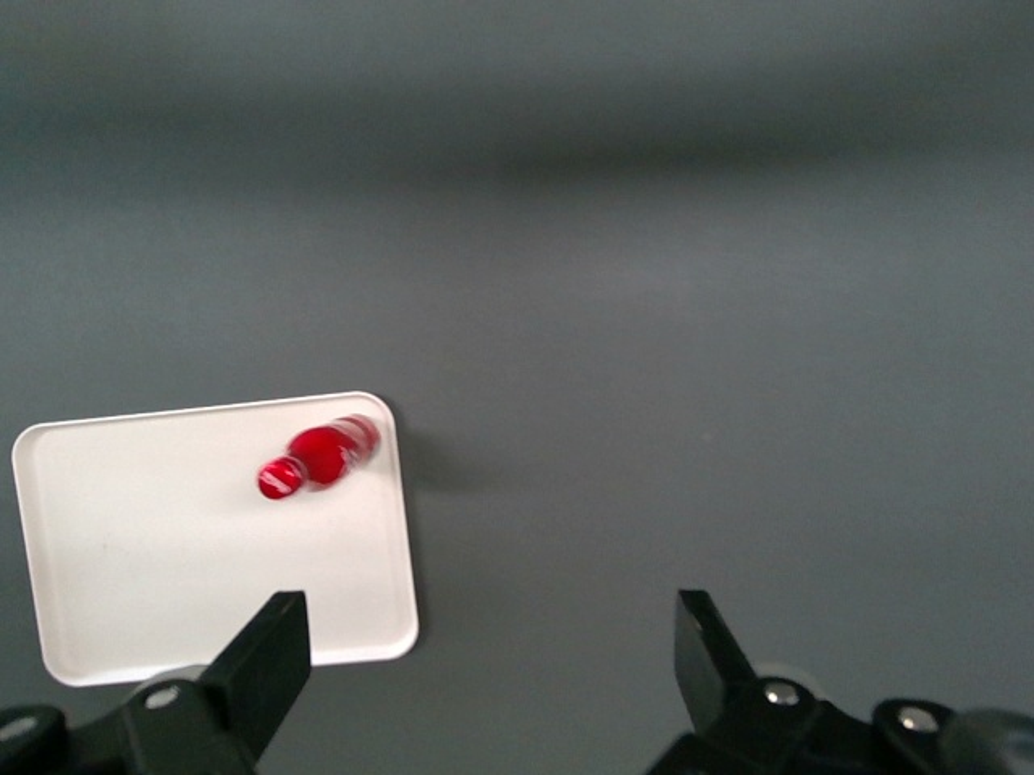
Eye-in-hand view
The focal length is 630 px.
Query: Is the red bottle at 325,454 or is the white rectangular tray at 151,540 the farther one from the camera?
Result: The white rectangular tray.
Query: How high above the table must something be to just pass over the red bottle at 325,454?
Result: 18.1 cm.
